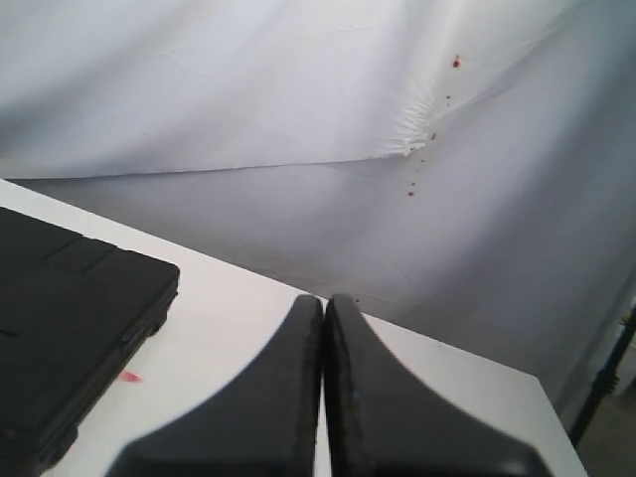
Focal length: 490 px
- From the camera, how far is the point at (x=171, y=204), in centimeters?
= 105.7
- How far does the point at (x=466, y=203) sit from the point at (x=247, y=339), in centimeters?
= 59.5
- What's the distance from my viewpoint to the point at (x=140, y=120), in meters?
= 1.005
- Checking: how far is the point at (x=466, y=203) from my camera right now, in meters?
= 0.994
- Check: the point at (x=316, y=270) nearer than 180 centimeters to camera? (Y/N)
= Y.
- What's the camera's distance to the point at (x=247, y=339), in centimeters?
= 57.3
